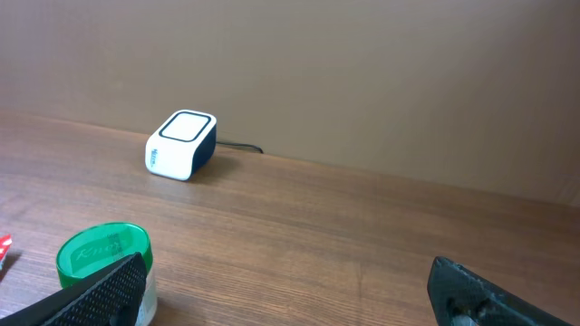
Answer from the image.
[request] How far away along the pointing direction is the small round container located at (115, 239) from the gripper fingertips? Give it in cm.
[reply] approx. 11.8cm
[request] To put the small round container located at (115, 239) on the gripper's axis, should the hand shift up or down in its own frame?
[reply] down
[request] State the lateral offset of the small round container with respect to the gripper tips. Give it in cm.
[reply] left by 14.1cm
